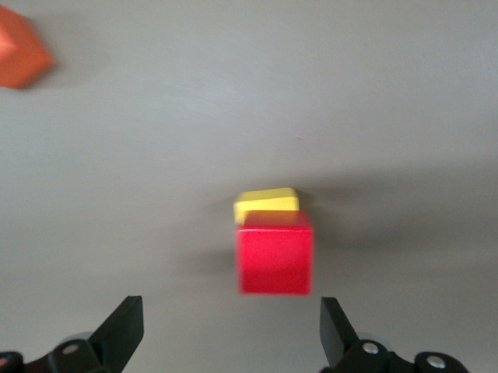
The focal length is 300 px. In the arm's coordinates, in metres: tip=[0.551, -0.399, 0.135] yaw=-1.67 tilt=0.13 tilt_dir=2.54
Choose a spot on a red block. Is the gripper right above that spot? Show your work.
Red block: at (275, 258)
Spot straight below the gripper: (241, 262)
Error right in the picture ≈ 0.024 m
Error up in the picture ≈ 0.003 m
Picture right, in the arm's axes = (cos(yaw), sin(yaw)) = (cos(-1.67), sin(-1.67)) = (-0.099, -0.995)
Picture up, in the arm's axes = (-sin(yaw), cos(yaw)) = (0.995, -0.099)
Move = error right × picture right + error up × picture up = 0.024 × (-0.099, -0.995) + 0.003 × (0.995, -0.099) = (0.001, -0.024) m
Target = tip + move = (0.551, -0.399) + (0.001, -0.024) = (0.552, -0.423) m
Length of the move = √(0.001² + (-0.024)²) = 0.024 m
Lined up (within 0.02 m)? 0.024 ≥ 0.02, so no
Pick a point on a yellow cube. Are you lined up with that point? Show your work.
Yellow cube: at (268, 203)
Spot straight below the gripper: (241, 262)
Error right in the picture ≈ 0.020 m
Error up in the picture ≈ 0.029 m
Picture right, in the arm's axes = (cos(yaw), sin(yaw)) = (cos(-1.67), sin(-1.67)) = (-0.099, -0.995)
Picture up, in the arm's axes = (-sin(yaw), cos(yaw)) = (0.995, -0.099)
Move = error right × picture right + error up × picture up = 0.020 × (-0.099, -0.995) + 0.029 × (0.995, -0.099) = (0.027, -0.023) m
Target = tip + move = (0.551, -0.399) + (0.027, -0.023) = (0.578, -0.422) m
Length of the move = √(0.027² + (-0.023)²) = 0.035 m
Lined up (within 0.02 m)? 0.035 ≥ 0.02, so no
